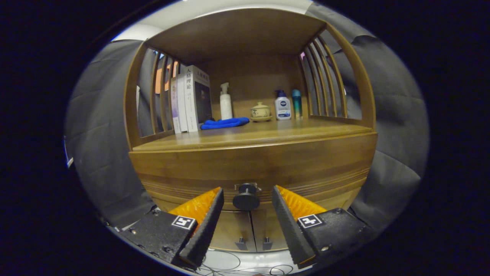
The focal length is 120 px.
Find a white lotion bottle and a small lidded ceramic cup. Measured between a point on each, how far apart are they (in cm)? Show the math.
White lotion bottle: at (283, 105), depth: about 45.0 cm
Small lidded ceramic cup: at (260, 112), depth: about 42.3 cm
Offset in the image plane: about 10.1 cm
Depth offset = 45.0 - 42.3 = 2.7 cm
Total distance = sqrt(offset in the image plane^2 + depth offset^2) = sqrt(10.1^2 + 2.7^2) = 10.5 cm
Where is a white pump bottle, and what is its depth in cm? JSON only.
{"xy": [225, 102], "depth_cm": 44.9}
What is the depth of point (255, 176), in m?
0.173
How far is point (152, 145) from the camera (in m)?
0.205
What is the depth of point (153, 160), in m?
0.182
